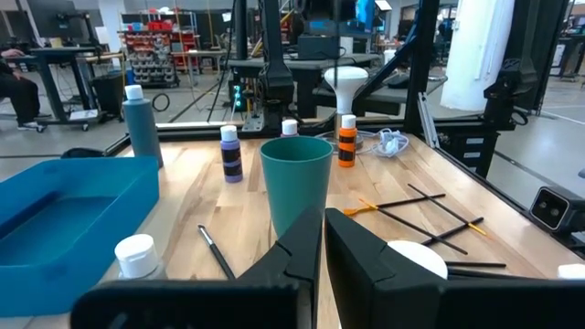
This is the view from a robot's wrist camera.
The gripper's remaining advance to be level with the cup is 20.1 centimeters.
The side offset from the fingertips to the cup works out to 1.5 centimeters left.
